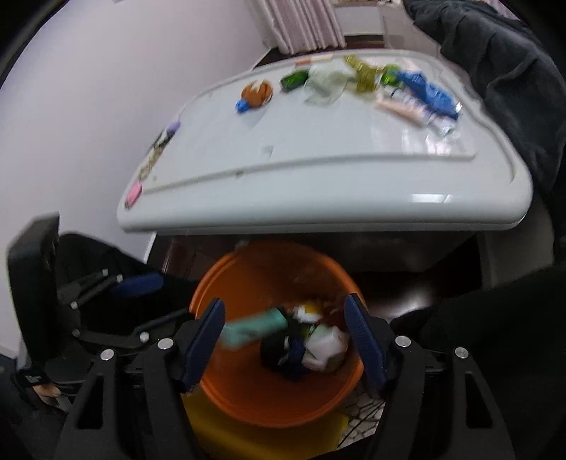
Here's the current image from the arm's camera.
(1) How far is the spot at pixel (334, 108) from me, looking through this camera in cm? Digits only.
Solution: 25.0
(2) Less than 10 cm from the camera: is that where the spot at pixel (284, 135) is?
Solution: no
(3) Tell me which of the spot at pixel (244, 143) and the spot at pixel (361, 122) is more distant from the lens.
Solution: spot at pixel (244, 143)
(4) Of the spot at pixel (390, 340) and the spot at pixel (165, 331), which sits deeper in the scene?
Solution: spot at pixel (165, 331)
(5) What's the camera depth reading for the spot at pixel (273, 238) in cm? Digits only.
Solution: 28.5
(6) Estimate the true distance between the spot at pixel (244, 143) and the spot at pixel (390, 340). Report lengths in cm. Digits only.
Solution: 28.4
